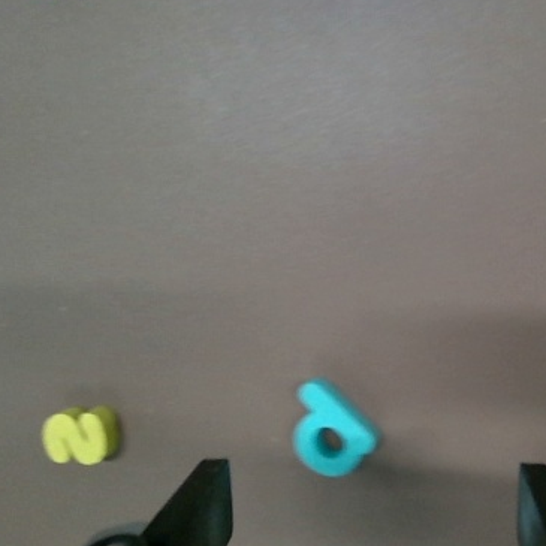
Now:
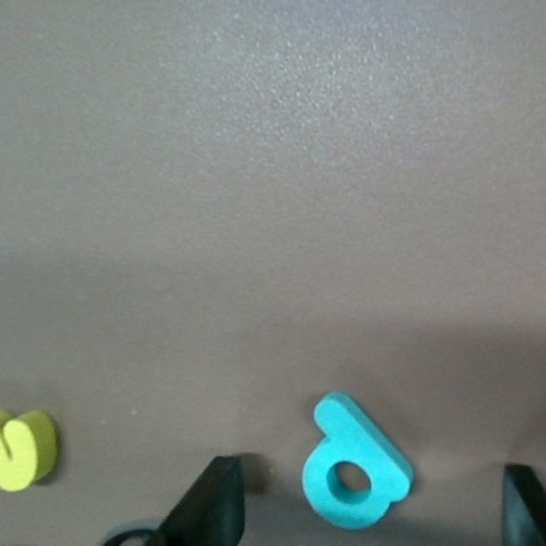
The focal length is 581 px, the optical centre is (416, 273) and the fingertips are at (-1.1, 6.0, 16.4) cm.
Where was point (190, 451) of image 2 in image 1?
[216, 428]
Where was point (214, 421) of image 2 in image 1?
[231, 405]
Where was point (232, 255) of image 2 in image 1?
[236, 277]
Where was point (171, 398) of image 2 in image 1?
[198, 390]
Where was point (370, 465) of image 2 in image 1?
[344, 429]
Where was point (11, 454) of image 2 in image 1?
[86, 437]
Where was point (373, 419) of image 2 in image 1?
[346, 396]
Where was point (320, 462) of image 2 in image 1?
[306, 429]
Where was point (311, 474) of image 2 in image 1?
[300, 438]
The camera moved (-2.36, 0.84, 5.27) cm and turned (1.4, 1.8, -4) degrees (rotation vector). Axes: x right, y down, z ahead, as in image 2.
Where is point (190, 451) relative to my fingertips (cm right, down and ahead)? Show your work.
Match in image 1: (216, 428)
Lens distortion: small
With the camera's turn undone = (216, 428) rotated by (-1.4, -1.8, 4) degrees = (183, 430)
Shift in y = 430 - 451 = -21 px
Pixels from centre = 430 - 273 = 157 px
Depth = (focal length * move down - pixels from centre * move ahead) / shift = (581 * 0.84 - 157 * 5.27) / (-21) = (488.04 - 827.39) / (-21) = -339.35 / (-21) = 16.2 cm
Right of the camera = (x - centre x) * depth / focal length = (190 - 416) * 16.2 / 581 = -6.3 cm
Down from the camera = (y - centre y) * depth / focal length = (451 - 273) * 16.2 / 581 = 5.0 cm
Offset = (right, down, depth) - fingertips = (-6.3, 5.0, 16.2) - (-1.1, 6.0, 16.4) = (-5.2, -1.0, -0.2) cm
Is that point where the fingertips would close? no
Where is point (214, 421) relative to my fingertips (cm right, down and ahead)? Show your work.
Match in image 1: (231, 405)
Lens distortion: small
With the camera's turn undone = (231, 405) rotated by (-1.4, -1.8, 4) degrees = (200, 407)
Shift in x = 200 - 214 = -14 px
Pixels from centre = 200 - 416 = -216 px
Depth = (focal length * move right - pixels from centre * move ahead) / shift = (581 * (-2.36) - (-216) * 5.27) / (-14) = (-1371.16 - (-1138.32)) / (-14) = -232.84 / (-14) = 16.6 cm
Right of the camera = (x - centre x) * depth / focal length = (214 - 416) * 16.6 / 581 = -5.8 cm
Down from the camera = (y - centre y) * depth / focal length = (421 - 273) * 16.6 / 581 = 4.2 cm
Offset = (right, down, depth) - fingertips = (-5.8, 4.2, 16.6) - (-1.1, 6.0, 16.4) = (-4.7, -1.8, 0.2) cm
Is that point where the fingertips would close? no
